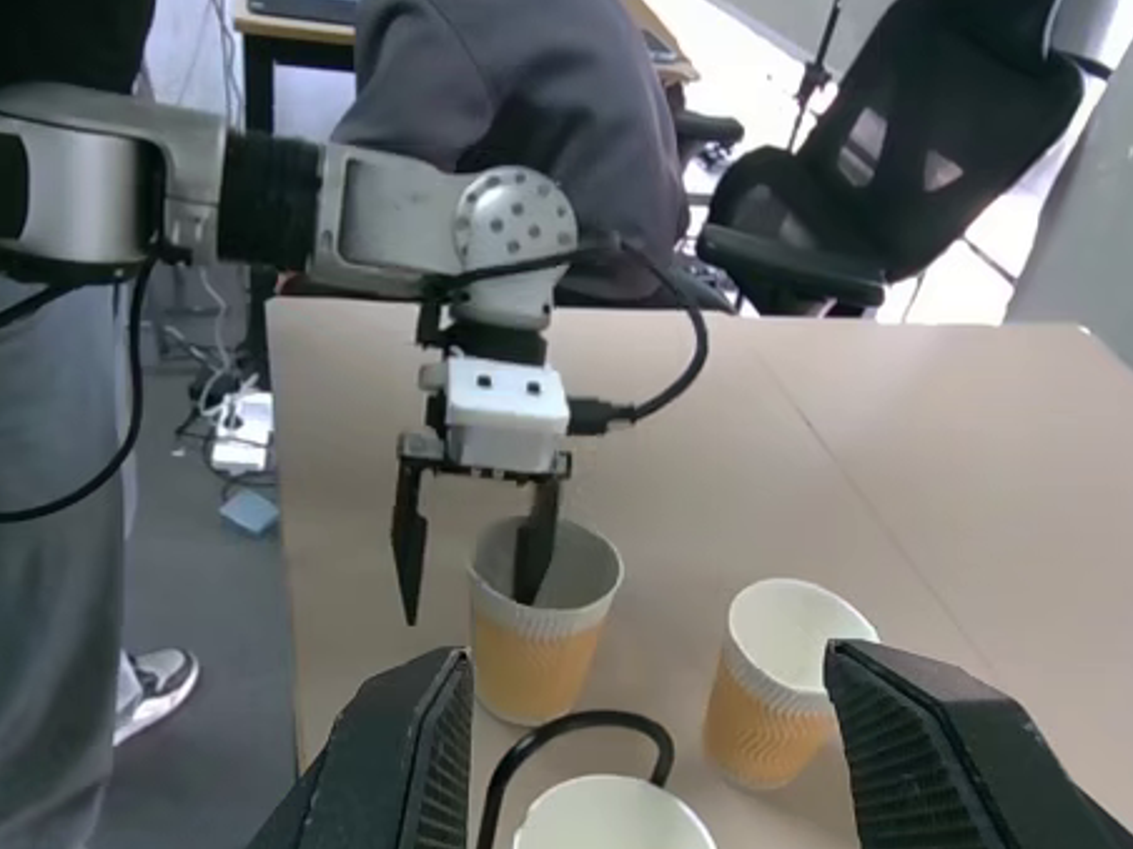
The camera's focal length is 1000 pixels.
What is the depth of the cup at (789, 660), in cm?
47.4
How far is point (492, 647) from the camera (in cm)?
45.6
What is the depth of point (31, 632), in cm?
71.3
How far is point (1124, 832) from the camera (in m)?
0.07
